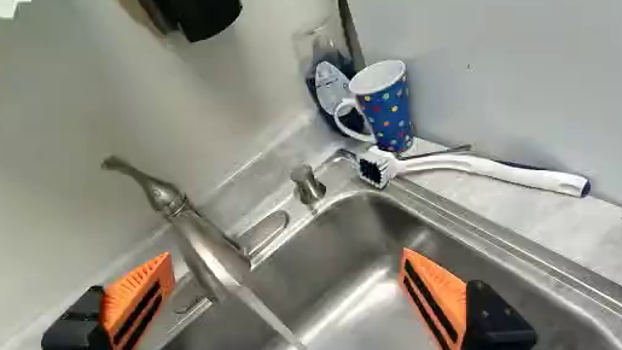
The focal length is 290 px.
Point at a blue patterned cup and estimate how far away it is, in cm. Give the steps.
Pixel: (378, 86)
Edge pixels: (335, 110), (408, 104)
Size in pixels = sqrt((408 - 335)**2 + (110 - 104)**2) = 73 px
Real size ~ 11.9 cm
Distance from the camera = focal length * real size / size in pixels = 290 * 11.9 / 73 = 47.3 cm
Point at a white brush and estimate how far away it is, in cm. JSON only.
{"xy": [378, 167], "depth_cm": 45.3}
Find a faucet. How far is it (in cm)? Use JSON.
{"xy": [218, 263], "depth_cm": 26.5}
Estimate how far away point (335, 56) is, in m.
0.488
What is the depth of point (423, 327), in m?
0.506
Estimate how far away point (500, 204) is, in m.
0.374
